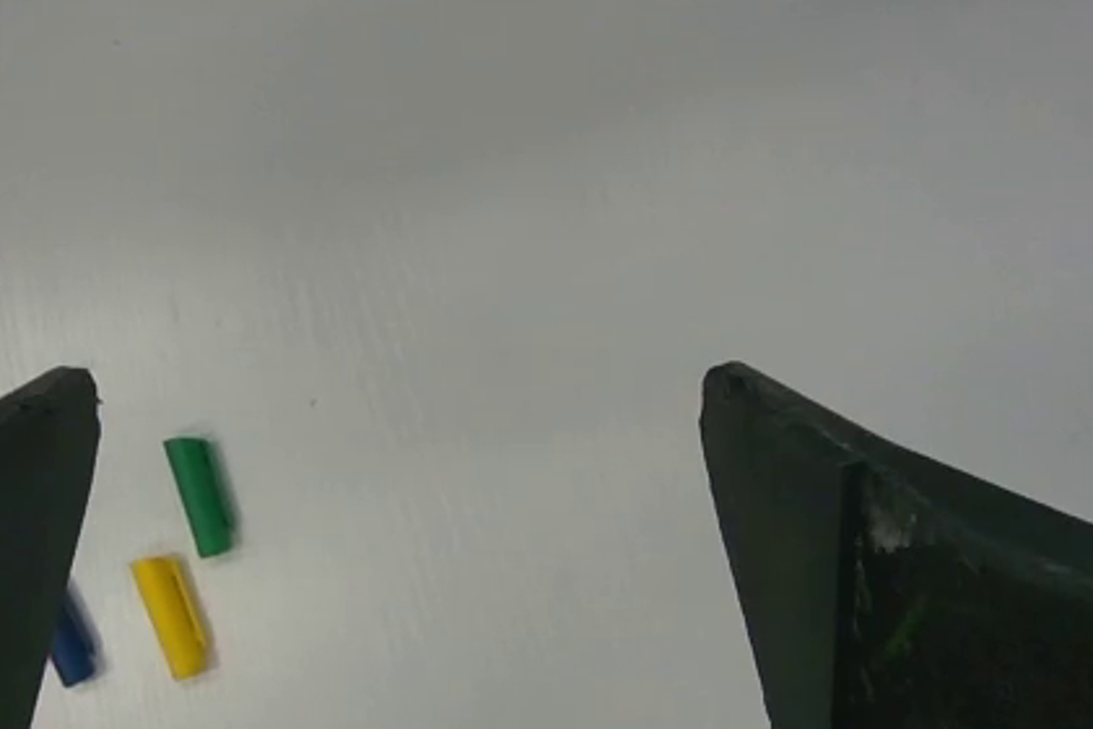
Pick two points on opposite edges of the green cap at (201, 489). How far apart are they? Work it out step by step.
Actual size ≈ 4.0 cm
Edge pixels: (185, 437), (221, 551)
Size in pixels = sqrt((221 - 185)^2 + (551 - 437)^2) = 120 px
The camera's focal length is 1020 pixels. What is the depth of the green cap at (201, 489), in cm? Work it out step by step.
Depth = focal length * actual size / size in pixels = 1020 * 4.0 / 120 = 34.0 cm
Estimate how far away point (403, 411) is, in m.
0.34
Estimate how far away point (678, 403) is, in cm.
32.3
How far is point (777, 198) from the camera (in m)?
0.33
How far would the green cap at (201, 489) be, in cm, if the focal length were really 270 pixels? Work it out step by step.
Depth = focal length * actual size / size in pixels = 270 * 4.0 / 120 = 9.0 cm
